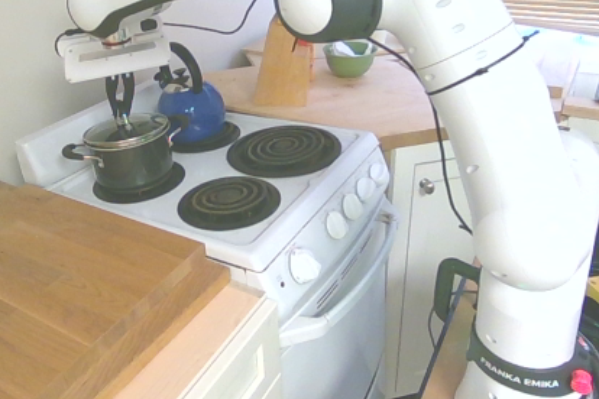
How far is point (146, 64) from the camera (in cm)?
107.9
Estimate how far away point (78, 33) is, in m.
1.014
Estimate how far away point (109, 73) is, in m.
1.059
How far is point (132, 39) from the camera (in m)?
1.037
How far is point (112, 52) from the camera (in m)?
1.044
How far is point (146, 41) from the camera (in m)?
1.056
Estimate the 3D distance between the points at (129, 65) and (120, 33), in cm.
8.0
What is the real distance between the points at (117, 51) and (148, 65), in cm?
6.5
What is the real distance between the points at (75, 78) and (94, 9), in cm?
23.1
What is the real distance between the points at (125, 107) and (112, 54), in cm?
11.8
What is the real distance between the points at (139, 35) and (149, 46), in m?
0.038
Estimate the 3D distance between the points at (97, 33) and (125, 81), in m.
0.226
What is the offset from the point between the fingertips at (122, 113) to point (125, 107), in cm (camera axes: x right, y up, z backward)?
0.9, 1.1, 1.7
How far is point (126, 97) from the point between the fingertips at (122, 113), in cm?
4.2
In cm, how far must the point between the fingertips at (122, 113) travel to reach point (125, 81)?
7.5
